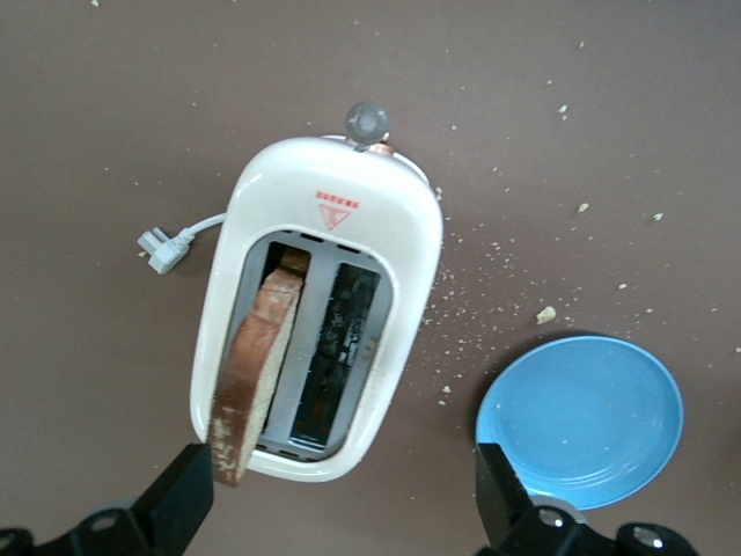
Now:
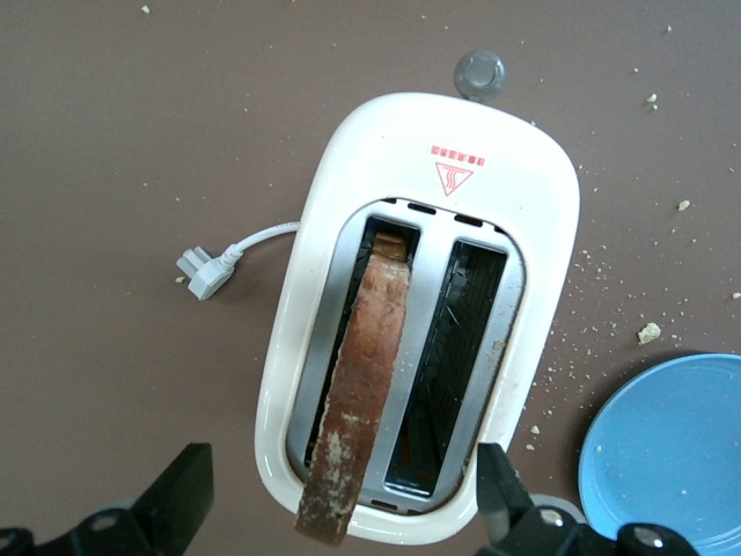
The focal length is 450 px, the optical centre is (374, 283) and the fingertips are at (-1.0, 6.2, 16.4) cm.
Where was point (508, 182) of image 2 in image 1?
[378, 221]
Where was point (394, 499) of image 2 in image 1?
[296, 450]
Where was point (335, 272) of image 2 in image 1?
[245, 284]
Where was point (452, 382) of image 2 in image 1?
[343, 366]
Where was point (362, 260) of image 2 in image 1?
[269, 272]
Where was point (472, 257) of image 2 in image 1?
[356, 273]
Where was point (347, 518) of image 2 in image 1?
[234, 471]
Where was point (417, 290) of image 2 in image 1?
[309, 299]
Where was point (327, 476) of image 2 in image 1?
[215, 446]
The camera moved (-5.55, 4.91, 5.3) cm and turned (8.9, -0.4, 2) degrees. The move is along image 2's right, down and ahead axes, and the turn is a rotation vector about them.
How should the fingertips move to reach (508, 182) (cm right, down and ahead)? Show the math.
In image 1: (378, 221)
Lens distortion: small
Without the rotation = (378, 221) rotated by (-8.9, 0.4, -2) degrees = (380, 291)
Shift in x = 380 - 508 = -128 px
Pixels from centre = 380 - 374 = 6 px
Depth = (focal length · move right - pixels from centre · move ahead) / shift = (450 · (-5.55) - 6 · 5.3) / (-128) = (-2497.5 - 31.8) / (-128) = -2529.3 / (-128) = 19.8 cm
Right of the camera = (x - centre x) · depth / focal length = (508 - 374) · 19.8 / 450 = 5.9 cm
Down from the camera = (y - centre y) · depth / focal length = (182 - 283) · 19.8 / 450 = -4.4 cm
From the fingertips = (right, down, depth) - fingertips = (5.9, -4.4, 19.8) - (-1.0, 6.2, 16.4) = (6.9, -10.6, 3.4) cm
Is that point where the fingertips would close? no
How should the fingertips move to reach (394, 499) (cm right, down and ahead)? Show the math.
In image 1: (296, 450)
Lens distortion: small
Without the rotation = (296, 450) rotated by (-8.9, 0.4, -2) degrees = (301, 538)
Shift in x = 301 - 394 = -93 px
Pixels from centre = 301 - 374 = -73 px
Depth = (focal length · move right - pixels from centre · move ahead) / shift = (450 · (-5.55) - (-73) · 5.3) / (-93) = (-2497.5 - (-386.9)) / (-93) = -2110.6 / (-93) = 22.7 cm
Right of the camera = (x - centre x) · depth / focal length = (394 - 374) · 22.7 / 450 = 1.0 cm
Down from the camera = (y - centre y) · depth / focal length = (499 - 283) · 22.7 / 450 = 10.9 cm
From the fingertips = (right, down, depth) - fingertips = (1.0, 10.9, 22.7) - (-1.0, 6.2, 16.4) = (2.0, 4.7, 6.3) cm
Is that point where the fingertips would close? no
